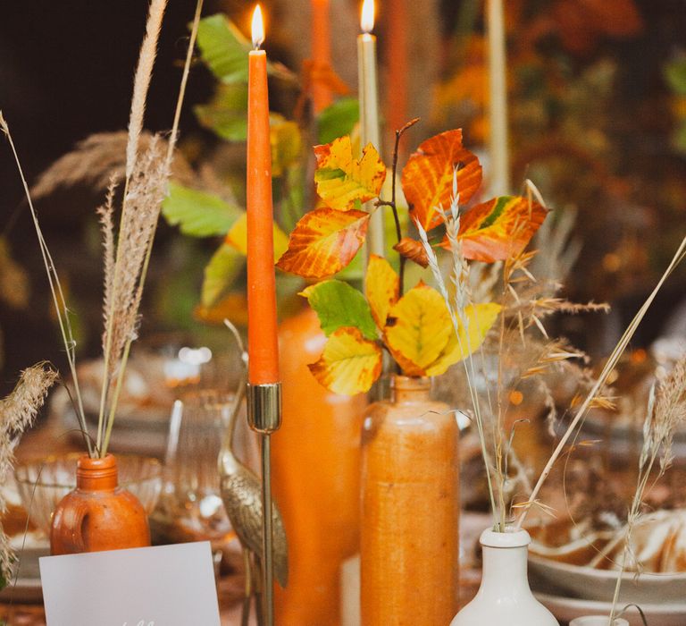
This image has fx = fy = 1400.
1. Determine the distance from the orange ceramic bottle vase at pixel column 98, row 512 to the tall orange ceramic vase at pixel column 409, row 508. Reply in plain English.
Around 230 mm.
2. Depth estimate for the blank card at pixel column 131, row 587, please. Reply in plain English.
Approximately 1019 mm.
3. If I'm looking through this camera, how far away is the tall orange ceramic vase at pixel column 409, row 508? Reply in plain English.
1035 mm or so.
